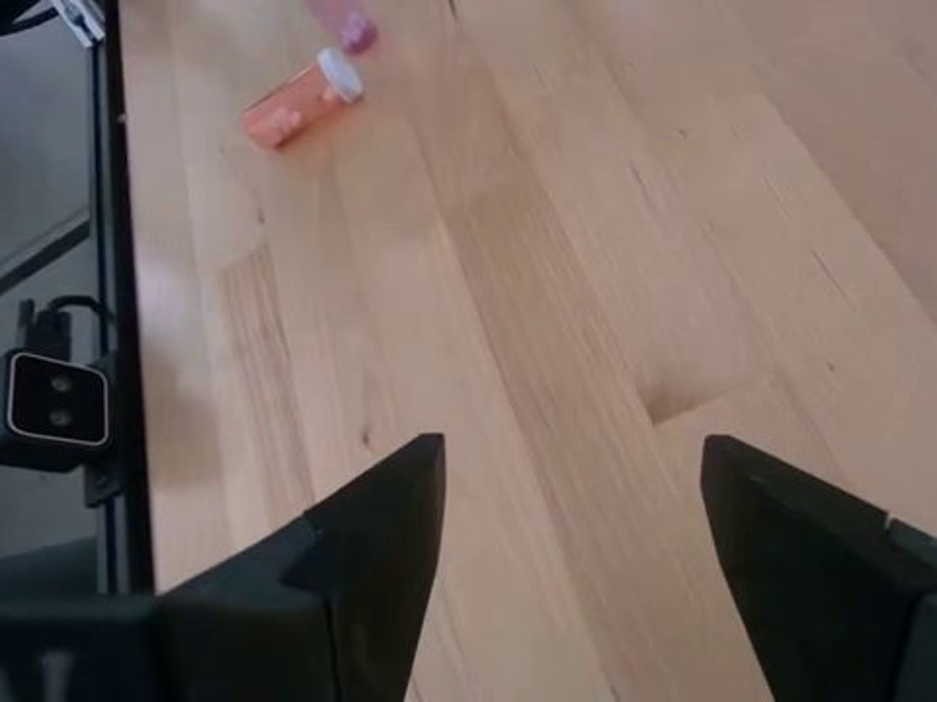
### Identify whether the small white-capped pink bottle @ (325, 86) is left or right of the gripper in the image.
left

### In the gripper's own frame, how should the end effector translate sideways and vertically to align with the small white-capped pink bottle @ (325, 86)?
The gripper should go 0.116 m left and 0.069 m up.

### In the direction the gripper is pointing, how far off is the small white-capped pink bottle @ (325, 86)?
Estimated 0.263 m.

